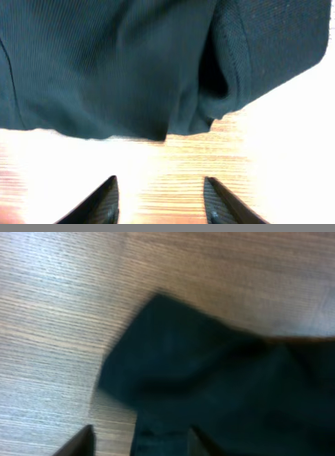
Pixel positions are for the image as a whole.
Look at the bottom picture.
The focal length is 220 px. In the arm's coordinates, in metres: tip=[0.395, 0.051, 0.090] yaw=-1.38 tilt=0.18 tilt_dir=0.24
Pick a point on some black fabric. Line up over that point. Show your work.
Black fabric: at (233, 390)
Spot straight below the gripper: (143, 365)
Gap right in the image ~ 0.078 m
Gap up in the image ~ -0.021 m
Image right, in the arm's axes = (cos(yaw), sin(yaw)) = (cos(-1.38), sin(-1.38)) = (0.190, -0.982)
Image up, in the arm's axes = (-sin(yaw), cos(yaw)) = (0.982, 0.190)
Move = gap right * image right + gap up * image up = 0.078 * (0.190, -0.982) + (-0.021) * (0.982, 0.190) = (-0.006, -0.081) m
Goal = tip + move = (0.395, 0.051) + (-0.006, -0.081) = (0.389, -0.030) m
Length of the move = sqrt((-0.006)**2 + (-0.081)**2) = 0.081 m
Lined up to begin with (within 0.02 m)? 0.081 >= 0.02, so no
